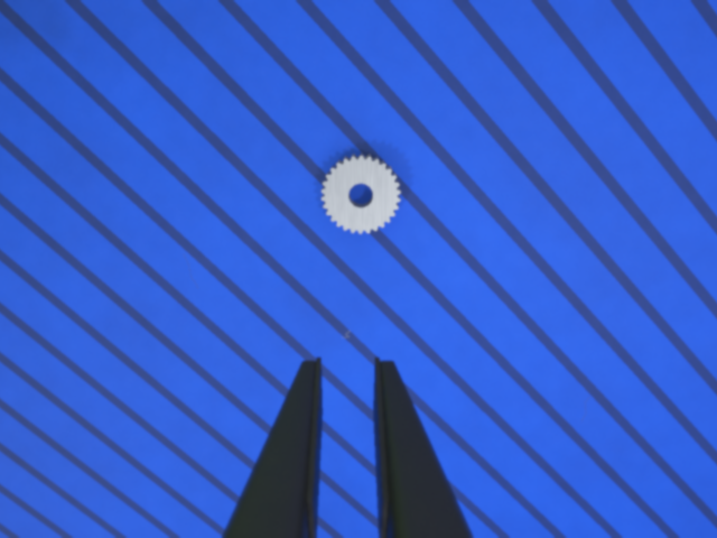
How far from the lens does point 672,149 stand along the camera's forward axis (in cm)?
31.1

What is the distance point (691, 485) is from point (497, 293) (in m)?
0.183

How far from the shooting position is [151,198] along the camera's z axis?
325 mm

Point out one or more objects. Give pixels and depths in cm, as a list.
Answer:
- gear (361, 175): 31.0 cm

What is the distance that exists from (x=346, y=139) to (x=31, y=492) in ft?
1.002

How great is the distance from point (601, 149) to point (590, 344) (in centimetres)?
11.1

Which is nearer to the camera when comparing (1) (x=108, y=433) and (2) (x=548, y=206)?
(2) (x=548, y=206)

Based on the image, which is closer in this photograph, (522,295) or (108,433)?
(522,295)

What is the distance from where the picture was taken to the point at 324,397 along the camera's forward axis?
0.365 meters

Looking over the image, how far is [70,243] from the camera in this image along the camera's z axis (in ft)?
1.098

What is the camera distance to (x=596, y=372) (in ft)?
1.167

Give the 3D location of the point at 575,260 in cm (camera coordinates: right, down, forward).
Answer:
(11.7, -0.5, 33.2)

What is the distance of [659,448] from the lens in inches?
14.68

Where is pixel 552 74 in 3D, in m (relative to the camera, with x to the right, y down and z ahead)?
(0.095, -0.095, 0.299)

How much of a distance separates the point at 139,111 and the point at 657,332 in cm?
30.5

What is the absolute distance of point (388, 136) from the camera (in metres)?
0.311

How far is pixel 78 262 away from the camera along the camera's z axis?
33.9cm

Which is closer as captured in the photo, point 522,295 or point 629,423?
point 522,295
